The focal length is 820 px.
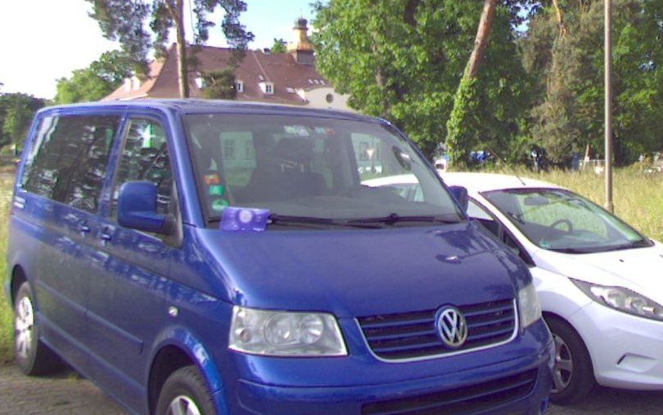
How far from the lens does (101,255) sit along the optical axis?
4889 mm

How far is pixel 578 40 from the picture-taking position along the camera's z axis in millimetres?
30821

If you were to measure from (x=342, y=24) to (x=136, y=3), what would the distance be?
16259 mm

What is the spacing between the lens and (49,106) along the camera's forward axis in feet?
21.7

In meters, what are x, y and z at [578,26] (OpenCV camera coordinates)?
(9.88, -6.93, 31.40)

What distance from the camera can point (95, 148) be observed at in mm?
5398

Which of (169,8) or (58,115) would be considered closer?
(58,115)

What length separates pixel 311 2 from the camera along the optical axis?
3835 centimetres

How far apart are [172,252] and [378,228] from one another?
98 centimetres

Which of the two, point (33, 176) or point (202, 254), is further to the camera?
point (33, 176)

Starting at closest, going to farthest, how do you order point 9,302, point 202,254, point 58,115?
point 202,254
point 58,115
point 9,302

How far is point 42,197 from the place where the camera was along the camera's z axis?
6123mm

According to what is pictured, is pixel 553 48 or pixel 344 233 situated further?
pixel 553 48

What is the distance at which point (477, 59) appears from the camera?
33.6 metres

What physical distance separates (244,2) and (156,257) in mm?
45941

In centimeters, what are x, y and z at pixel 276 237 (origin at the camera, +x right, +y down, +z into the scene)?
(-24, 13, 382)

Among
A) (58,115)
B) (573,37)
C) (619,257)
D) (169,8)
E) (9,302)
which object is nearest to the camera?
(619,257)

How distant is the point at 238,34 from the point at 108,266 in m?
45.7

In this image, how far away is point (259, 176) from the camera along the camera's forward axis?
5523mm

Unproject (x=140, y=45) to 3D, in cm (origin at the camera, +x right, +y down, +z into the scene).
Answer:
(-1110, -923, 4956)

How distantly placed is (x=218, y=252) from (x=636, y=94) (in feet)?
191

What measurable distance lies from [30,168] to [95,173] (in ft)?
5.62

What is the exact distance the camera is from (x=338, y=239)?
12.7 feet
